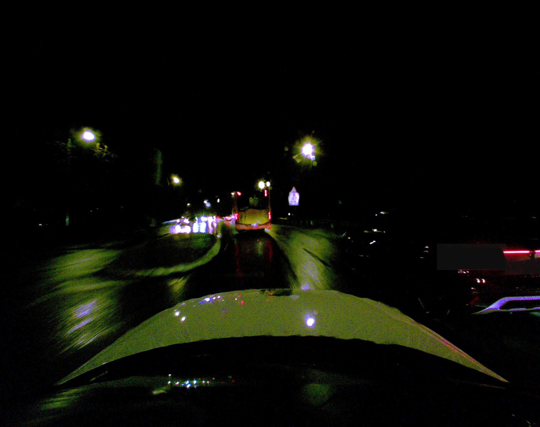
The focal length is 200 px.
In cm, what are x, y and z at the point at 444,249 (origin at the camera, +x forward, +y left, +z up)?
(255, -215, -46)

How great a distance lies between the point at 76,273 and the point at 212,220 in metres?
57.2

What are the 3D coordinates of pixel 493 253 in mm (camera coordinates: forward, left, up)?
(2140, -2330, -427)

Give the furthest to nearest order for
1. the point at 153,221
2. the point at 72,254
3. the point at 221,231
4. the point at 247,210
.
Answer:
the point at 221,231 > the point at 247,210 > the point at 72,254 > the point at 153,221

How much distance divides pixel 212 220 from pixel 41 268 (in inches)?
2214

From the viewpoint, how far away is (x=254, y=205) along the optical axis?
1351 cm

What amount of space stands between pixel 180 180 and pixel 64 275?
3764mm

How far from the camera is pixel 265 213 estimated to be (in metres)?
13.6

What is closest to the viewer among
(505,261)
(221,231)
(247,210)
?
(505,261)

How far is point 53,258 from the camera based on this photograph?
23.9 ft

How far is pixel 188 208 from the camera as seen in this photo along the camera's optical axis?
21.3 ft

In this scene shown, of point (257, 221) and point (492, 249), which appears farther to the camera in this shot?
point (257, 221)

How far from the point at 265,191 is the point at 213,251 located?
6773 millimetres

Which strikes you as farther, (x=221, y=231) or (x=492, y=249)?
(x=221, y=231)

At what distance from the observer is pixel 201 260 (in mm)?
6226

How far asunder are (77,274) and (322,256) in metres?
6.92

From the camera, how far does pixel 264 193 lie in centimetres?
1373

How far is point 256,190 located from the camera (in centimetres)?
1363

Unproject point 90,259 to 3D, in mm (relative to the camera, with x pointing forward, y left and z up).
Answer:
(7152, 6473, -1643)

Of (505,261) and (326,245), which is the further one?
(326,245)

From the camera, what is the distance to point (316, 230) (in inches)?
603

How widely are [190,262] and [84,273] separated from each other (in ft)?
8.62

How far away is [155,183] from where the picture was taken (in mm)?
27184
